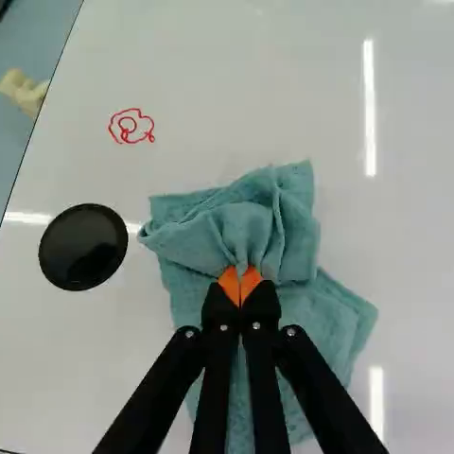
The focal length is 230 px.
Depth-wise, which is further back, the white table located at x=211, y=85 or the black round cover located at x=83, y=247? The white table.
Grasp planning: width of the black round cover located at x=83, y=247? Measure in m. 0.09 m.
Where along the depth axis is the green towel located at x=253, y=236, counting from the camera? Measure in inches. 7 in.
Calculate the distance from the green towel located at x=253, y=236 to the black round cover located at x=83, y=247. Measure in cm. 18 cm.
